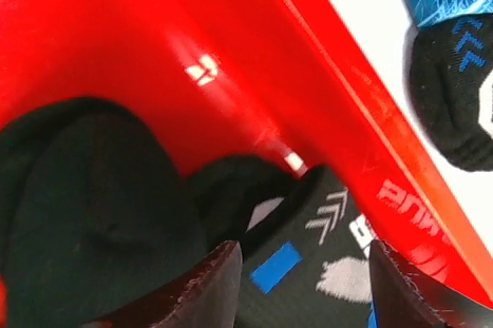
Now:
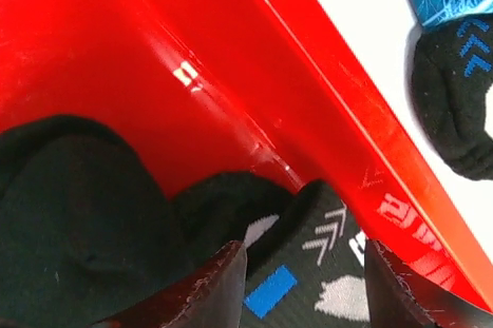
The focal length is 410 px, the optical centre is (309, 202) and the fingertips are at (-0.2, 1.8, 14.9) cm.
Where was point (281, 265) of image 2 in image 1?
[286, 241]
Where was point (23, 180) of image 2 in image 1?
[50, 155]
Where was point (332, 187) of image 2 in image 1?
[334, 171]
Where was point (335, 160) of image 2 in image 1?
[337, 143]
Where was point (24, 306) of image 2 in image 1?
[47, 274]
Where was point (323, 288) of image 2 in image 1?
[325, 268]
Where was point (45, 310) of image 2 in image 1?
[67, 278]
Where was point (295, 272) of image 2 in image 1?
[299, 250]
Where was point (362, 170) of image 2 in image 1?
[363, 156]
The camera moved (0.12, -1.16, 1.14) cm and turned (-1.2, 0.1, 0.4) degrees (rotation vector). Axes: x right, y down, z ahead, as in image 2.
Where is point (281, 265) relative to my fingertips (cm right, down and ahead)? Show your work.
Match in image 1: (286, 241)
Lens distortion: small
With the camera's turn undone = (286, 241) rotated by (1.2, -0.1, -0.4) degrees = (286, 233)
Parallax in y = 233 - 265 = -32 px
Pixels from centre = 233 - 202 = 31 px
Depth = (focal length * move down - pixels from centre * move ahead) / parallax = (410 * (-1.16) - 31 * 1.14) / (-32) = (-475.6 - 35.34) / (-32) = -510.94 / (-32) = 16.0 cm
Right of the camera = (x - centre x) * depth / focal length = (281 - 309) * 16.0 / 410 = -1.1 cm
Down from the camera = (y - centre y) * depth / focal length = (265 - 202) * 16.0 / 410 = 2.5 cm
From the fingertips = (right, down, depth) - fingertips = (-1.1, 2.5, 16.0) - (-0.2, 1.8, 14.9) = (-0.9, 0.7, 1.1) cm
Would closing now pinch that exact spot? maybe
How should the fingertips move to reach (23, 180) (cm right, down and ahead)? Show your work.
Match in image 1: (50, 155)
Lens distortion: small
With the camera's turn undone = (50, 155) rotated by (1.2, -0.1, -0.4) degrees = (48, 148)
Parallax in y = 148 - 180 = -32 px
Pixels from centre = 148 - 202 = -54 px
Depth = (focal length * move down - pixels from centre * move ahead) / parallax = (410 * (-1.16) - (-54) * 1.14) / (-32) = (-475.6 - (-61.56)) / (-32) = -414.04 / (-32) = 12.9 cm
Right of the camera ~ -9.3 cm
Down from the camera ~ -0.7 cm
From the fingertips = (right, down, depth) - fingertips = (-9.3, -0.7, 12.9) - (-0.2, 1.8, 14.9) = (-9.1, -2.5, -2.0) cm
Would closing now pinch that exact spot? no
